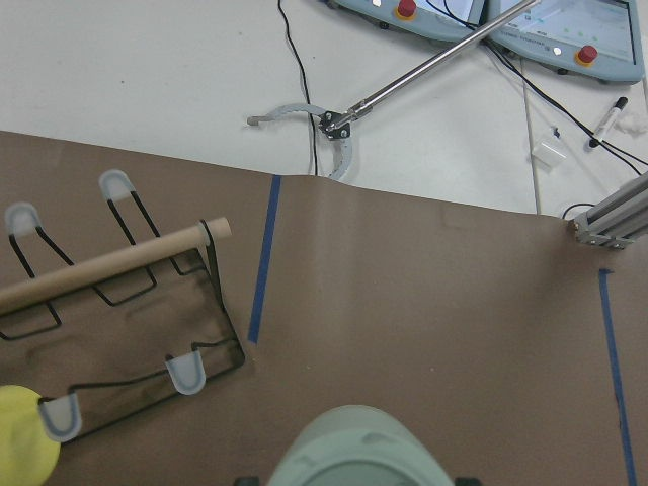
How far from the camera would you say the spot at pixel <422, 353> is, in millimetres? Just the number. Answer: 488
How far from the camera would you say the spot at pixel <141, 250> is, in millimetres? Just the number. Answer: 294
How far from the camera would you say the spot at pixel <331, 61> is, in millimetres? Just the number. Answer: 769
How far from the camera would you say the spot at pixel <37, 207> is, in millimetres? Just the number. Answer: 475
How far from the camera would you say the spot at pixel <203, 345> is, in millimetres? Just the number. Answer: 447
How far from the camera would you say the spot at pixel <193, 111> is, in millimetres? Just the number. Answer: 685
